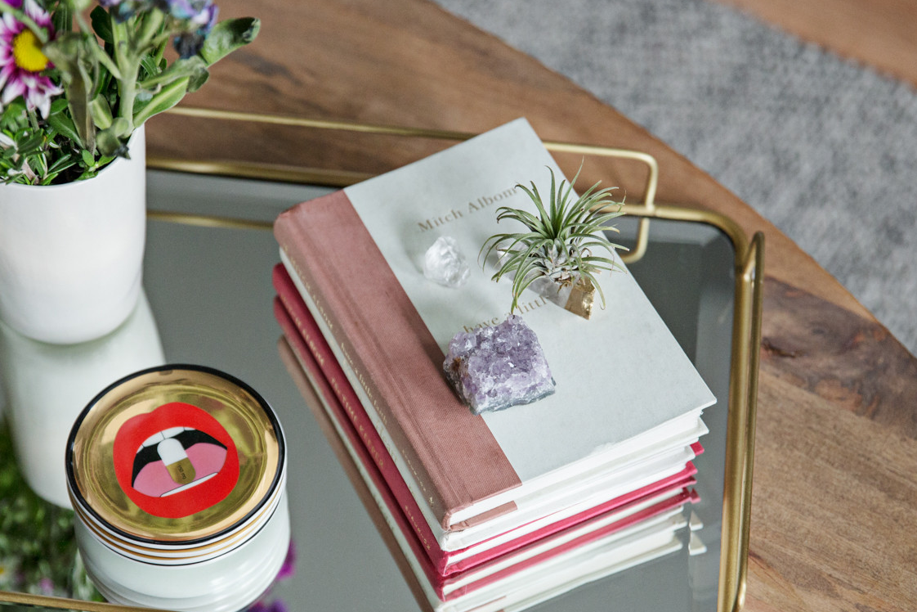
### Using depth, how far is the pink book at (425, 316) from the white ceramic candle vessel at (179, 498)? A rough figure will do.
Roughly 14 cm

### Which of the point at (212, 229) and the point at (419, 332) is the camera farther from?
The point at (212, 229)

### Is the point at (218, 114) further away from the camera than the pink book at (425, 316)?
Yes

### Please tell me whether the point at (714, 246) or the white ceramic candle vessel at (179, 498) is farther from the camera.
The point at (714, 246)

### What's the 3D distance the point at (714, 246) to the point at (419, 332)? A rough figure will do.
Roughly 21 cm

